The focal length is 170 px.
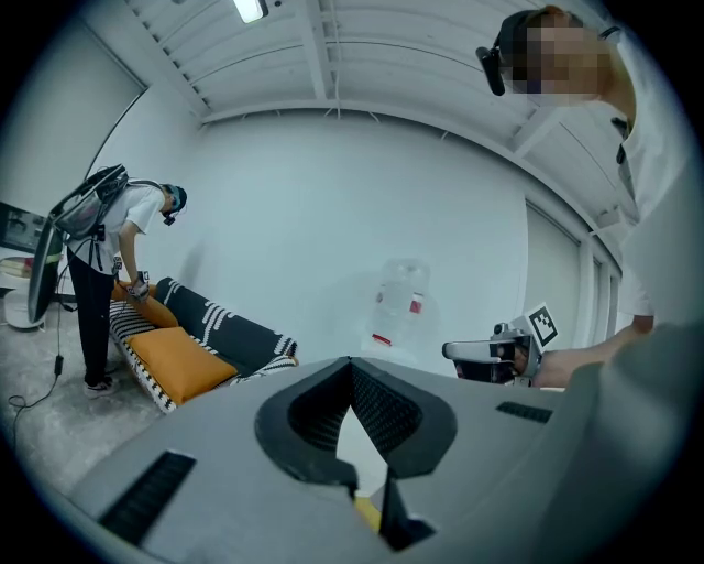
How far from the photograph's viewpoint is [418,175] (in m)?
1.19

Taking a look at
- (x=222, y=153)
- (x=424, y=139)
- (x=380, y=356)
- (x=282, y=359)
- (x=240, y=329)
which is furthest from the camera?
(x=222, y=153)

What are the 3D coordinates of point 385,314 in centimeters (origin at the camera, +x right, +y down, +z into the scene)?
(18.4, 18.8, 83.3)

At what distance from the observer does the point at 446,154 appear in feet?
3.94

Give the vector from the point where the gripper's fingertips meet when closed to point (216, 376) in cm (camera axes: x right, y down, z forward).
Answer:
(-69.0, 44.7, 52.3)

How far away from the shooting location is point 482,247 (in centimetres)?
108.9

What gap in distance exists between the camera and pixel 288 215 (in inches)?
47.88

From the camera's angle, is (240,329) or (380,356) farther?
(240,329)

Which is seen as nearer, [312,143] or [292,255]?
[292,255]

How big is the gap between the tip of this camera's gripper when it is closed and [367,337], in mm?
818

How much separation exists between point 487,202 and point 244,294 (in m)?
2.18

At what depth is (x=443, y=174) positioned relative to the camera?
1177mm

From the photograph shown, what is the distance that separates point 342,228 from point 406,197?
55.6 cm

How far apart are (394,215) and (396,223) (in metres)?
0.06

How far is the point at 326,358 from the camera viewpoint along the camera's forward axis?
1.07 metres

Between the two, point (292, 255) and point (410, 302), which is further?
point (292, 255)

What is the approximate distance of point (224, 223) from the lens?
4.121 feet

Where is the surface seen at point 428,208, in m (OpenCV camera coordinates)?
(0.604, -0.535, 1.149)

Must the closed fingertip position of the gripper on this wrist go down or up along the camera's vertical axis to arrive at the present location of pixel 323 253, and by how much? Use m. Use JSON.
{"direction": "up", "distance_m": 0.226}

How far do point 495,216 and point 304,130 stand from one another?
78.78 inches

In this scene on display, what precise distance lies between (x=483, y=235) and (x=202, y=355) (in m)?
2.07

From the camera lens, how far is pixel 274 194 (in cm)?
125.3

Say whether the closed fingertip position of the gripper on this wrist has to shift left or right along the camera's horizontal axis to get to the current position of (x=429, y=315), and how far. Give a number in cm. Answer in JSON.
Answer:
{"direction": "right", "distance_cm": 53.7}

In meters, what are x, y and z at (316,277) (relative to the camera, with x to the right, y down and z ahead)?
(-0.235, -0.008, 1.139)

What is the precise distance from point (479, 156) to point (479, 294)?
138.4cm

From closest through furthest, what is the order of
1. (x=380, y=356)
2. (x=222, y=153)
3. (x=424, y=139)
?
(x=380, y=356)
(x=424, y=139)
(x=222, y=153)

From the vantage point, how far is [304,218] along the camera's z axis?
3.946 ft
